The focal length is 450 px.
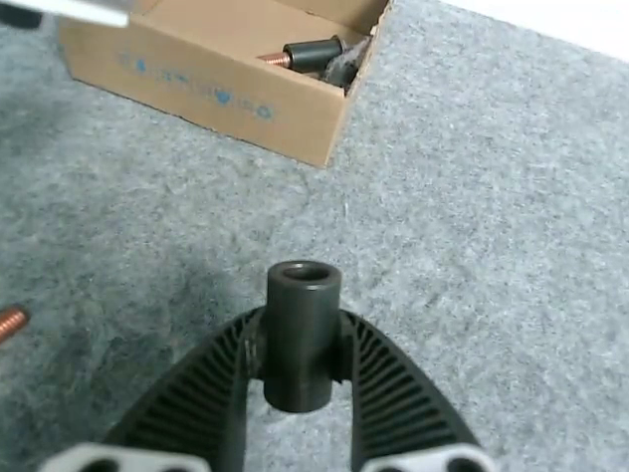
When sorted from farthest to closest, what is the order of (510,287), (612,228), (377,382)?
(612,228), (510,287), (377,382)

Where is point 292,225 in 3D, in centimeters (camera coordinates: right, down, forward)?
(-1.1, -0.5, 22.3)

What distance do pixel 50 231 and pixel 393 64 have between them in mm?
242

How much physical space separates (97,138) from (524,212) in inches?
9.27

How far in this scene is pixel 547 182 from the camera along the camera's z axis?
0.899 ft

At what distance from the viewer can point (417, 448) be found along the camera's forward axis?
78mm

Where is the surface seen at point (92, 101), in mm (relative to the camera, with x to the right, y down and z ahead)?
(-121, -74, 249)

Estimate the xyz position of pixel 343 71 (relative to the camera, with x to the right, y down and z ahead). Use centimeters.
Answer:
(1.8, -9.8, 26.8)

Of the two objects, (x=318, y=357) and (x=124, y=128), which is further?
(x=124, y=128)

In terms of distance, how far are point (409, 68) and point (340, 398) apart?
24.0 centimetres

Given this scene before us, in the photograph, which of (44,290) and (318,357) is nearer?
(318,357)

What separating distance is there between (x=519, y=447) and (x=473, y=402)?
23 mm

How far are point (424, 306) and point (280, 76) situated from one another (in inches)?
4.98

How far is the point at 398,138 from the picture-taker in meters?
0.27

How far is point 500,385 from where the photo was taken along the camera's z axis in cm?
19.2

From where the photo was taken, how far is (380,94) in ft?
0.97

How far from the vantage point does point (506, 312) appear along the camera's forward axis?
215 mm

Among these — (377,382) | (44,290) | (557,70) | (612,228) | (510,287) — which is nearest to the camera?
(377,382)

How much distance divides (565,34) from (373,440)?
424 mm

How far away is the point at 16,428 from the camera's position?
0.509 ft

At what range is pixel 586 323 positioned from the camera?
8.61 inches

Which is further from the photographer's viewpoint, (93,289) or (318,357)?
(93,289)

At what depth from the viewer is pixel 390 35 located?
34.1 centimetres
